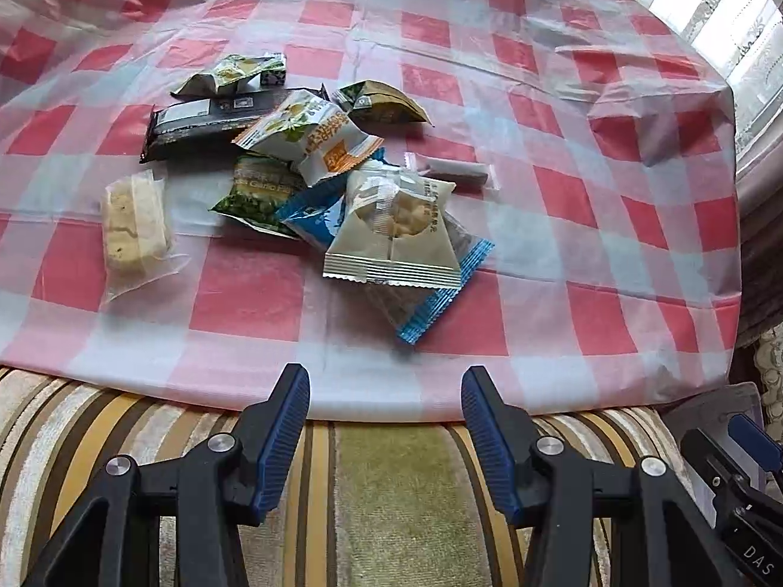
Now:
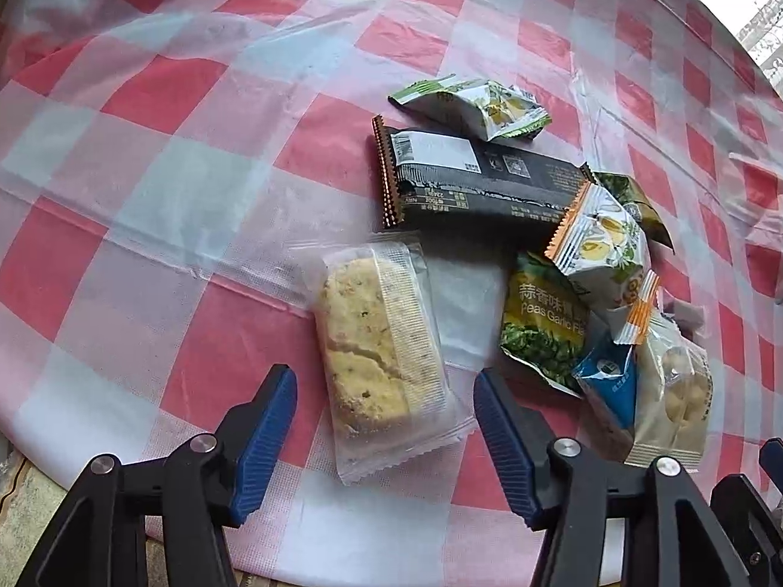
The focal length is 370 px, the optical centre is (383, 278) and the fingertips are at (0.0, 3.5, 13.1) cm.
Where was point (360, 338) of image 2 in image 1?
[120, 221]
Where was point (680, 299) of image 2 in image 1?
[443, 159]
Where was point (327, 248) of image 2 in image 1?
[110, 183]
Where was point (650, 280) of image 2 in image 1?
[369, 142]
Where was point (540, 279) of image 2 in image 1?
[250, 164]
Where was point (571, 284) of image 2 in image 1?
[275, 161]
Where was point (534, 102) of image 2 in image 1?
[269, 56]
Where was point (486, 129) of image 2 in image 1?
[216, 86]
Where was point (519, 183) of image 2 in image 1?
[241, 111]
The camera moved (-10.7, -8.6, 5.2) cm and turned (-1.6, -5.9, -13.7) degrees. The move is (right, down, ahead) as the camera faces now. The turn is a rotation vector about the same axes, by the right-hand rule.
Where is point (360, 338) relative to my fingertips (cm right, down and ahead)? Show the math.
Same point in image 1: (120, 221)
Lens distortion: too large to triangulate
Estimated depth ≈ 12.2 cm
Right of the camera = (x - centre x) · depth / focal length = (360 - 383) · 12.2 / 370 = -0.8 cm
Down from the camera = (y - centre y) · depth / focal length = (338 - 278) · 12.2 / 370 = 2.0 cm
Offset = (right, down, depth) - fingertips = (-0.8, 2.0, 12.2) - (0.0, 3.5, 13.1) = (-0.8, -1.5, -0.9) cm
Between the fingers? maybe
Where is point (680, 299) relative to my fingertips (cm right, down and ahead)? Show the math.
Same point in image 1: (443, 159)
Lens distortion: too large to triangulate
Estimated depth ≈ 19.5 cm
Right of the camera ≈ 20.6 cm
Down from the camera ≈ 1.4 cm
Offset = (right, down, depth) - fingertips = (20.6, 1.4, 19.5) - (0.0, 3.5, 13.1) = (20.6, -2.1, 6.4) cm
Between the fingers? no
